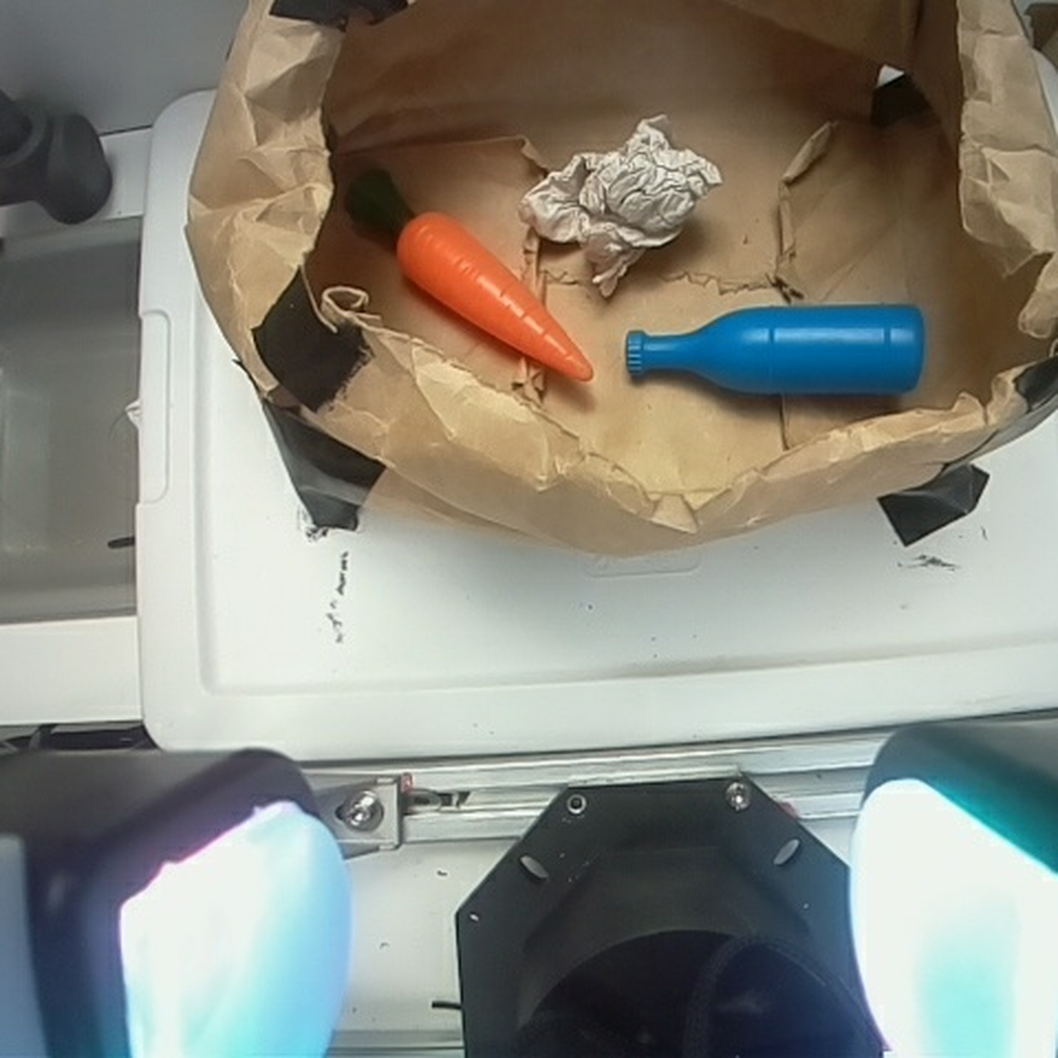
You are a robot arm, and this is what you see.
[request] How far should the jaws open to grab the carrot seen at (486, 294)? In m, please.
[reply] The carrot seen at (486, 294): about 0.026 m.
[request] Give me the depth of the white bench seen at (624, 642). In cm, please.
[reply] It's 28.6 cm away.
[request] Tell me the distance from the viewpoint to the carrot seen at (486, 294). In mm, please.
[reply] It's roughly 273 mm from the lens.
